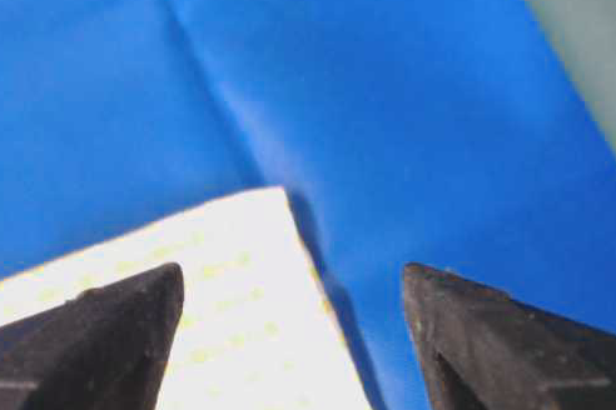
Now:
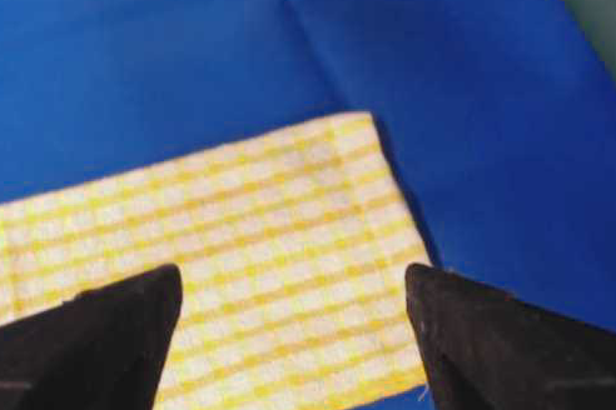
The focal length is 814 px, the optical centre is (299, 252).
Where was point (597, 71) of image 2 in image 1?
[573, 110]
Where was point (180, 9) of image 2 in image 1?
[41, 39]
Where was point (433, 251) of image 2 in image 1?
[368, 378]
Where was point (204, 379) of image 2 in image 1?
out of view
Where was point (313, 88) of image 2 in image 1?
[214, 149]
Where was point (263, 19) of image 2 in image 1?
[148, 50]
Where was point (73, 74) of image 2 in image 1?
out of view
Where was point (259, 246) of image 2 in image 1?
hidden
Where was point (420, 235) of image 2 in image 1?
[351, 356]
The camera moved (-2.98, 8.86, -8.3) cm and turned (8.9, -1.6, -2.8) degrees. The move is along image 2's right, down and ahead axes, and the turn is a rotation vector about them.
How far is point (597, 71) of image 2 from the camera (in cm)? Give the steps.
Match in image 1: (573, 110)
Lens distortion: small
Without the rotation = (573, 110) rotated by (-8.9, 1.6, 2.8) degrees = (598, 251)
Shift in y = 251 − 71 = 180 px
Pixels from centre = 251 − 252 = -1 px
Depth = (focal length × move down − pixels from centre × move ahead) / shift = (814 × 8.86 − (-1) × (-8.3)) / 180 = (7212.04 − 8.3) / 180 = 7203.74 / 180 = 40.0 cm
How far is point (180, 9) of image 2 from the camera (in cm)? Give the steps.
Match in image 1: (41, 39)
Lens distortion: small
Without the rotation = (41, 39) rotated by (-8.9, 1.6, 2.8) degrees = (80, 160)
Shift in y = 160 − 9 = 151 px
Pixels from centre = 160 − 252 = -92 px
Depth = (focal length × move down − pixels from centre × move ahead) / shift = (814 × 8.86 − (-92) × (-8.3)) / 151 = (7212.04 − 763.6) / 151 = 6448.44 / 151 = 42.7 cm
